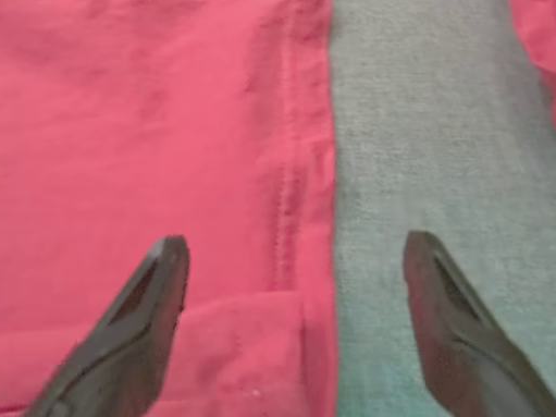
Q: Taking depth into account, what's the distance between pixel (293, 45) and pixel (529, 154)? Round it. Say it as you would aloud.
A: Nine centimetres
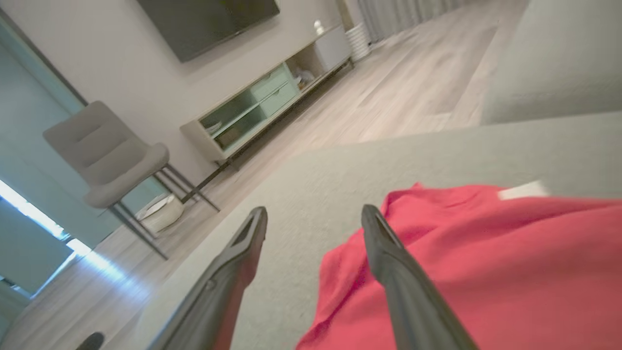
Q: Taking depth into account, what's the distance between pixel (531, 43) and the chair at (107, 160)? Round it. Say it as you would aloud.
A: One hundred sixty-three centimetres
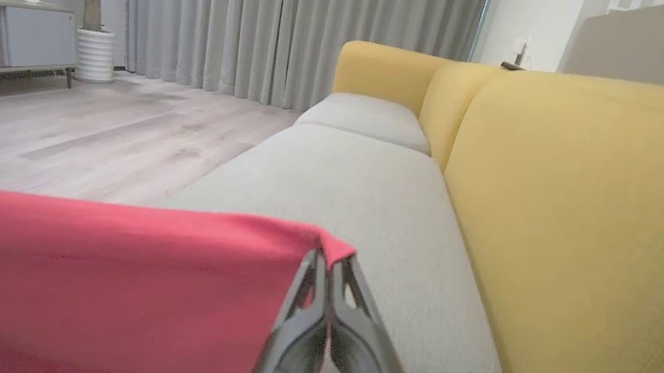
Q: Taking depth into account, what's the distance between the wooden floor at (57, 127) and pixel (413, 123)? Round it. Say it as you would aloud.
A: One hundred seventy-two centimetres
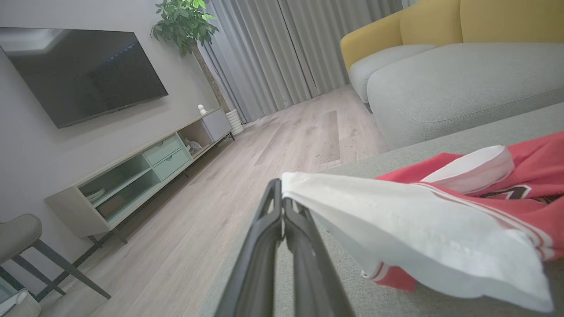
Q: Taking depth into account, what's the distance between the yellow armchair at (419, 30) and the pale wooden floor at (264, 154)? Round it. Say it as you would aloud.
A: One hundred seventy centimetres
